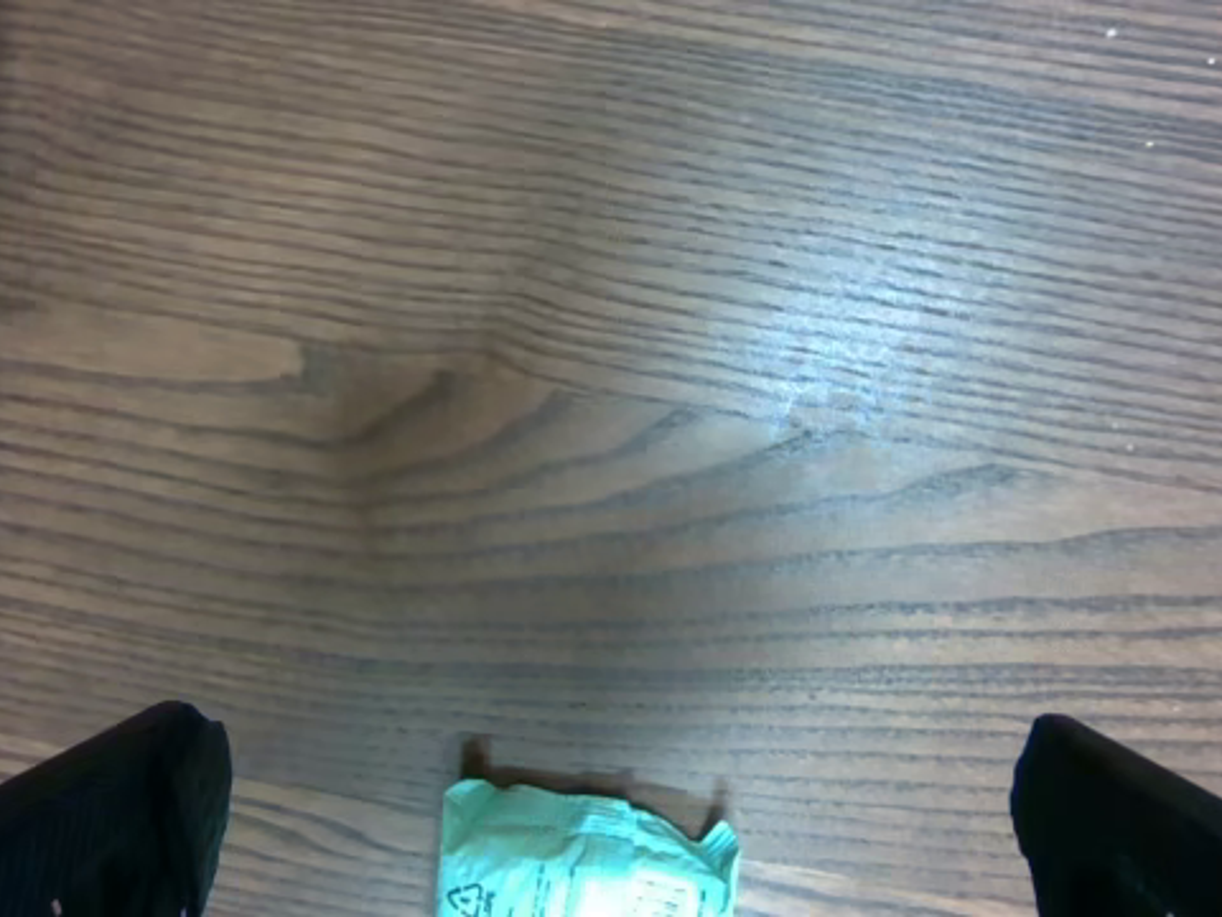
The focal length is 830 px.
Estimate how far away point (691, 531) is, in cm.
21.7
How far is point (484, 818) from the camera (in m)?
0.215
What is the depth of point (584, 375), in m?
0.213
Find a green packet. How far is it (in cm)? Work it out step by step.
Position in the image: (551, 854)
Endpoints: (441, 848), (737, 848)
Size in the image = 737 − 441 = 296 px
Actual size ≈ 7.6 cm
Distance from the camera = focal length × actual size / size in the image = 830 × 7.6 / 296 = 21.3 cm
